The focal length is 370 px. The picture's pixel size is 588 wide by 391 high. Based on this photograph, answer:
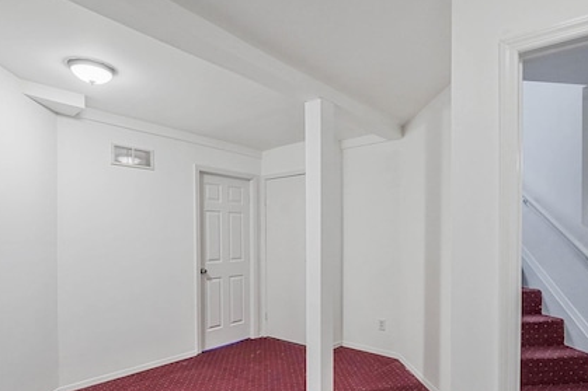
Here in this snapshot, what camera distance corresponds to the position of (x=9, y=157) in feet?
8.67

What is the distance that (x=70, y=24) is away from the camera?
2095 millimetres

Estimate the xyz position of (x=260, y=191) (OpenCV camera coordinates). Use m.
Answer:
(-0.39, -0.02, 4.77)

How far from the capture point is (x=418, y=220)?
325 centimetres

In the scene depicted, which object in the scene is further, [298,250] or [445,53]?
[298,250]

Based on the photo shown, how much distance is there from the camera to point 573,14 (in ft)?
4.42

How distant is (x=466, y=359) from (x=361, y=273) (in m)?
2.52

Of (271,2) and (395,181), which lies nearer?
(271,2)

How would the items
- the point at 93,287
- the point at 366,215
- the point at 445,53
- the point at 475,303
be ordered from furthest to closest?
the point at 366,215 → the point at 93,287 → the point at 445,53 → the point at 475,303

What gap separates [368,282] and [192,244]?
6.24ft

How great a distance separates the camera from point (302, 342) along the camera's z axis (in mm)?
4168

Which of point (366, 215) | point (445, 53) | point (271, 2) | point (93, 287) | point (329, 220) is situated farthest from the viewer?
point (366, 215)

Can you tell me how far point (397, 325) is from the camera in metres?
3.54

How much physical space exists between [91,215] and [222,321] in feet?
5.89

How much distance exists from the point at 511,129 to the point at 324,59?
130cm

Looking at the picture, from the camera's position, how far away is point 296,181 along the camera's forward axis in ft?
14.7

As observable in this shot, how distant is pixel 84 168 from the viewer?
3323 mm

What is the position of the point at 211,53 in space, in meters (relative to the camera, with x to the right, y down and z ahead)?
(-0.42, -0.72, 2.09)

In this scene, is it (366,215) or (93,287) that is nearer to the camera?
(93,287)

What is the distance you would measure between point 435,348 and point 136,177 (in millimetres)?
3030

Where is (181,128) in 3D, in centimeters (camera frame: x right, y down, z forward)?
(-109, -64, 392)

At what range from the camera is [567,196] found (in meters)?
2.90

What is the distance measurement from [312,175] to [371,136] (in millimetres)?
1465
